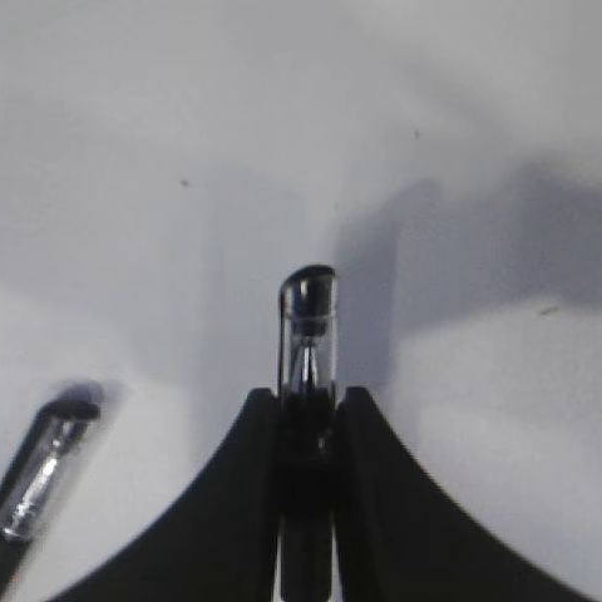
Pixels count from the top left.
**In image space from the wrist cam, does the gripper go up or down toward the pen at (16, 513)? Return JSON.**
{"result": "down"}

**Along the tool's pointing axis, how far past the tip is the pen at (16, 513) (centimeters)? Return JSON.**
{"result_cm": 1.1}

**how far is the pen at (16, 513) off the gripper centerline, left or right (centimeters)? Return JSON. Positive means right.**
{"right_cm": -6.7}

